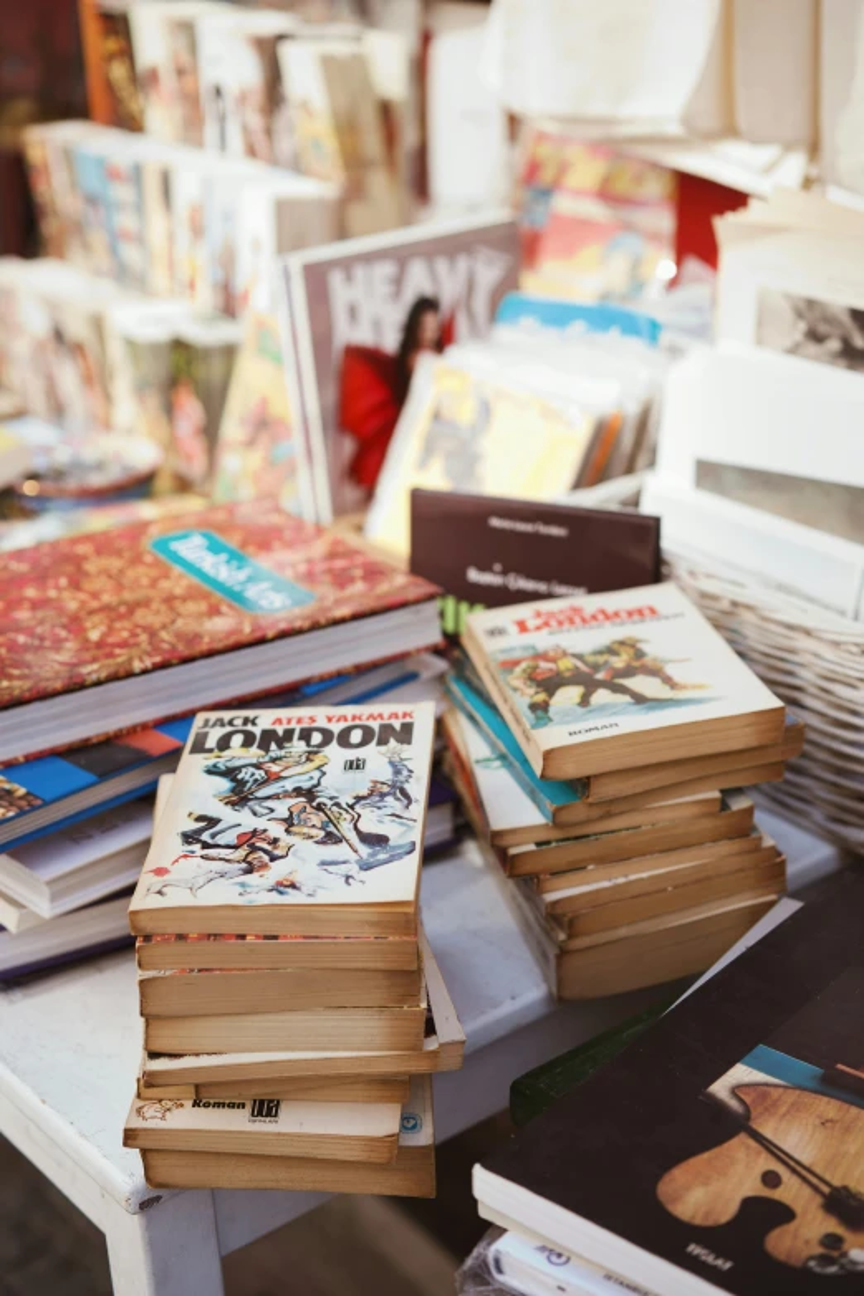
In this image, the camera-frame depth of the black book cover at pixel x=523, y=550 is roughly 102 cm.
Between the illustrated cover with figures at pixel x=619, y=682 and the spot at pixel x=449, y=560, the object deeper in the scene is the spot at pixel x=449, y=560.
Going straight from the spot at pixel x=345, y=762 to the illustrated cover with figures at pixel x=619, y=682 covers 14 cm.
